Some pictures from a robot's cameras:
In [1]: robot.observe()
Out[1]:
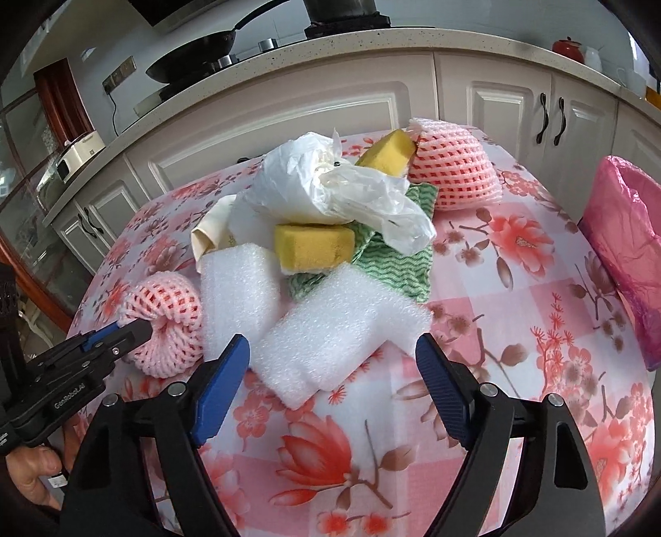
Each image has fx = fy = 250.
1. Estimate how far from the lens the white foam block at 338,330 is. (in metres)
~0.128 meters
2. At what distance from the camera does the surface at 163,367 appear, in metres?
~0.164 meters
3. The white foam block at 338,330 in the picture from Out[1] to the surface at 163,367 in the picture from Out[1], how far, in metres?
~0.153 meters
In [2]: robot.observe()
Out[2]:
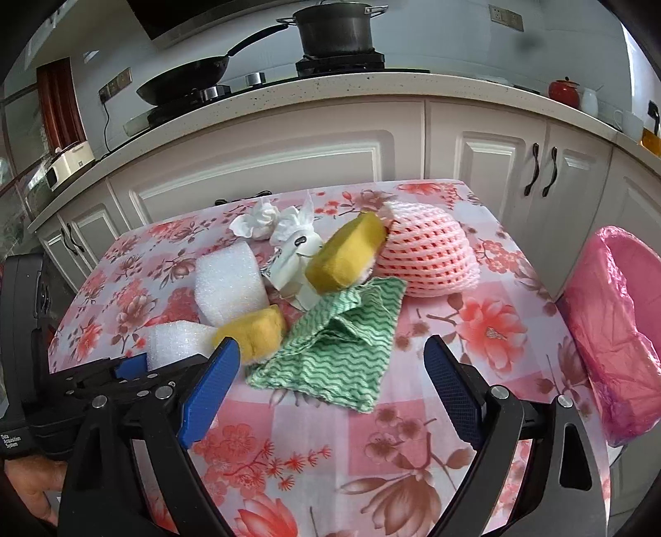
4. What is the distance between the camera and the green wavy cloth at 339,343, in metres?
~0.211 meters
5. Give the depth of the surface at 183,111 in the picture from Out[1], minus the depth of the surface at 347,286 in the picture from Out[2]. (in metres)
0.206 meters
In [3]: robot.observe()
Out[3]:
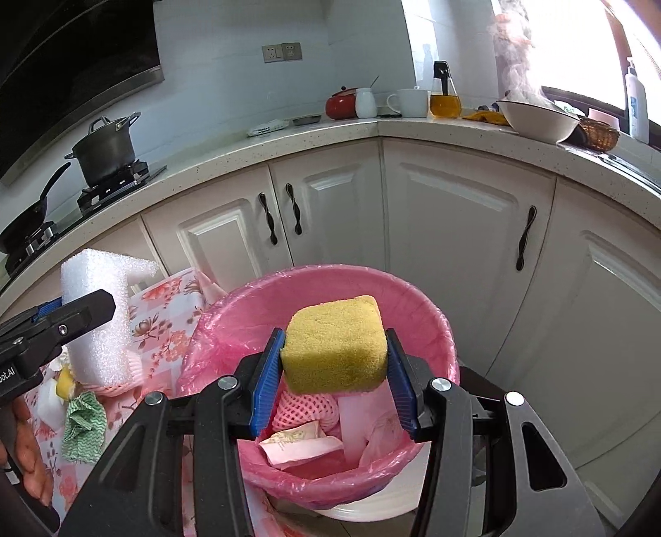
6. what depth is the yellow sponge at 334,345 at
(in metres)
~0.103 meters
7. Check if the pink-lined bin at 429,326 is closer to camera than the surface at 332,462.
yes
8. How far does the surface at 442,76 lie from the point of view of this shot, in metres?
~0.494 meters
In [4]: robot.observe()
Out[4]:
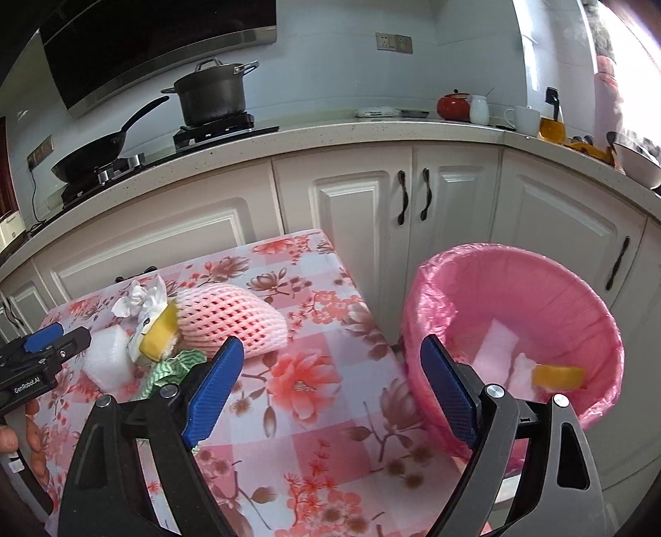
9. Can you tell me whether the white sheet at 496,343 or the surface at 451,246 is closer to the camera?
the white sheet at 496,343
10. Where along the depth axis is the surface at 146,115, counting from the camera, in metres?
~0.668 meters
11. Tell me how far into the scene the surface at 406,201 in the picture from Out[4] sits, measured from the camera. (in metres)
~0.547 meters
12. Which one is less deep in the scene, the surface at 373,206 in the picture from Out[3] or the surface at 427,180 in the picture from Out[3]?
the surface at 427,180 in the picture from Out[3]
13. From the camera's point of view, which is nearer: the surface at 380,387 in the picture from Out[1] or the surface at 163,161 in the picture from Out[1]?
the surface at 380,387 in the picture from Out[1]
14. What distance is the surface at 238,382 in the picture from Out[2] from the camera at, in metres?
~0.197 meters
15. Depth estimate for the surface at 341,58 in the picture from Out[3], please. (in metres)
~0.820 meters
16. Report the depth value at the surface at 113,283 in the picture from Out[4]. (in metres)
~0.451 meters
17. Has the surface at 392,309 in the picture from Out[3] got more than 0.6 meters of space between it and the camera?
no
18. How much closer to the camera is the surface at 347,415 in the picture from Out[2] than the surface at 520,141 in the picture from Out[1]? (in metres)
0.237 meters
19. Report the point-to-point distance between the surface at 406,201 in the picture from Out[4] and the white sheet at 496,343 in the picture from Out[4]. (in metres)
~0.369 meters
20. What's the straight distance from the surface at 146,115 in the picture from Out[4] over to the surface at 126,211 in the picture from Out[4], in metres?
~0.670 meters
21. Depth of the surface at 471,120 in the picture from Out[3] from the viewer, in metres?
~0.562 meters
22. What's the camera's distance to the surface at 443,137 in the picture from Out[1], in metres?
~0.170 meters
